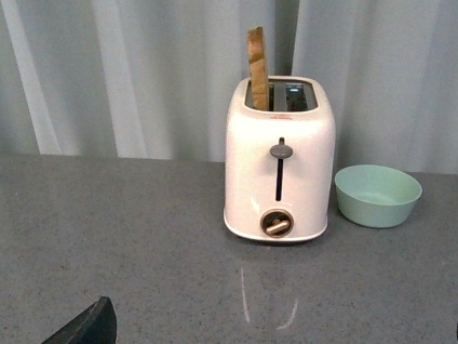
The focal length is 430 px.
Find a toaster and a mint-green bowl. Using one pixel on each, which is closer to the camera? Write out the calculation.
Toaster: pixel (280, 147), depth ≈ 45.8 cm
Mint-green bowl: pixel (373, 204), depth ≈ 56.1 cm
Compare the depths: 45.8 < 56.1
Closer: toaster
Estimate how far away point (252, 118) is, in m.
0.478
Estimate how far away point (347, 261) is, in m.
0.530
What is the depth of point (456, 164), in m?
0.758
